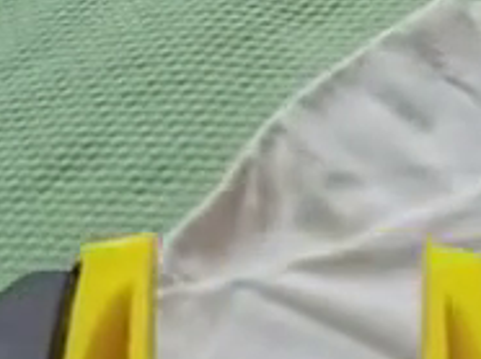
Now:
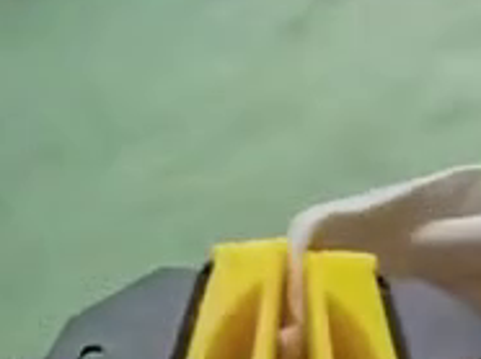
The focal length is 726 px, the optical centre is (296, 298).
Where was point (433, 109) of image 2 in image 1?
out of view
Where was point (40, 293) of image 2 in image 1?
out of view
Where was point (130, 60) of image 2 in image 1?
out of view
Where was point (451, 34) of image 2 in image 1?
out of view
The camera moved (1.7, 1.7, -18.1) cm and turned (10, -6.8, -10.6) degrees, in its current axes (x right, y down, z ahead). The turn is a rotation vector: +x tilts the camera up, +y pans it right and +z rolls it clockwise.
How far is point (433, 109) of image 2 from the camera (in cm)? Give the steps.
Same point in image 1: out of view, so can't triangulate
Estimated depth ≈ 60.1 cm
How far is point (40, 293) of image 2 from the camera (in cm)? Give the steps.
Same point in image 1: out of view, so can't triangulate
Estimated depth ≈ 52.2 cm
